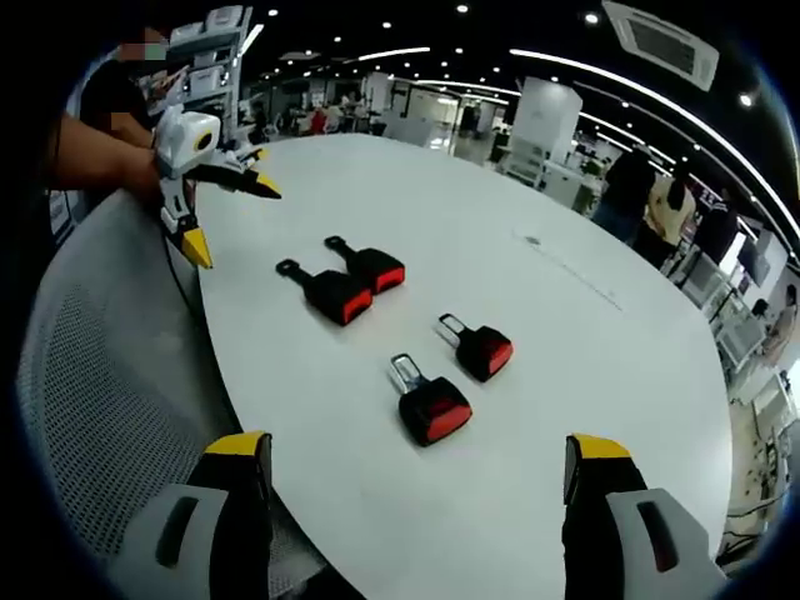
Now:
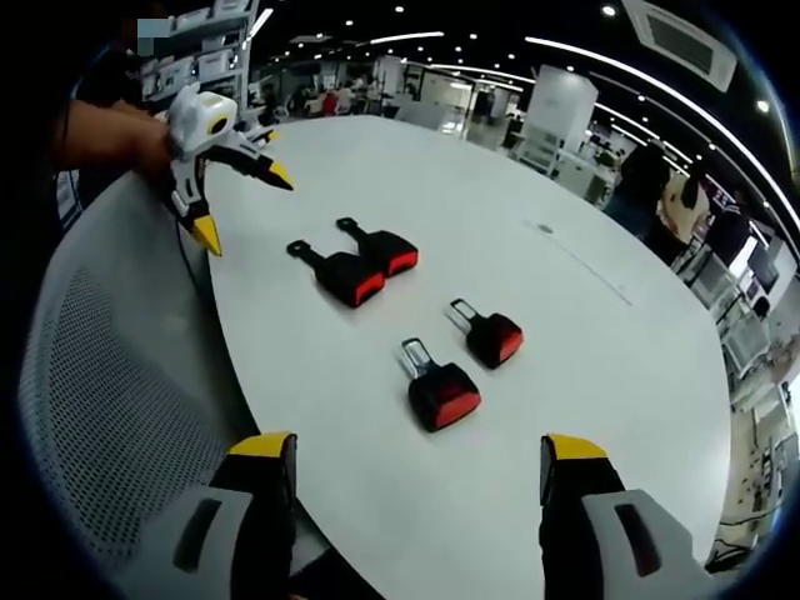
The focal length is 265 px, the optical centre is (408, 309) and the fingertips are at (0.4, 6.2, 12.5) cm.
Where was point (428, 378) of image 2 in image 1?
[418, 393]
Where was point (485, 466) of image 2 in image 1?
[480, 478]
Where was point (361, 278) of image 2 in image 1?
[349, 295]
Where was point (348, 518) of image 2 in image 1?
[341, 532]
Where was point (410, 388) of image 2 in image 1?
[400, 403]
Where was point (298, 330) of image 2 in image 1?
[288, 348]
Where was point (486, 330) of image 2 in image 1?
[476, 343]
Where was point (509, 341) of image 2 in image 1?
[499, 353]
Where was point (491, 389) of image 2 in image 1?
[483, 402]
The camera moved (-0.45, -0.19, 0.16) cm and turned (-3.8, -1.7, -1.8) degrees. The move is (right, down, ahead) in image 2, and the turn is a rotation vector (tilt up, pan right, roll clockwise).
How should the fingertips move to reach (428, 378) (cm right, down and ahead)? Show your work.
In image 1: (418, 393)
Lens distortion: small
With the camera's turn undone = (418, 393) rotated by (3.8, 1.7, 1.8) degrees = (423, 375)
Disparity in x = 423 − 428 = -5 px, too small to triangulate
Estimated depth ≈ 22.2 cm
Right of the camera ≈ 1.7 cm
Down from the camera ≈ 6.0 cm
From the fingertips = (right, down, depth) − fingertips = (1.7, 6.0, 22.2) − (0.4, 6.2, 12.5) = (1.3, -0.2, 9.7) cm
Is that point where the fingertips would close? no
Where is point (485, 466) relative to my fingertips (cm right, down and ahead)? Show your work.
In image 1: (480, 478)
Lens distortion: too large to triangulate
Estimated depth ≈ 19.5 cm
Right of the camera ≈ 6.7 cm
Down from the camera ≈ 13.8 cm
From the fingertips = (right, down, depth) − fingertips = (6.7, 13.8, 19.5) − (0.4, 6.2, 12.5) = (6.3, 7.6, 7.0) cm
Is that point where the fingertips would close? no
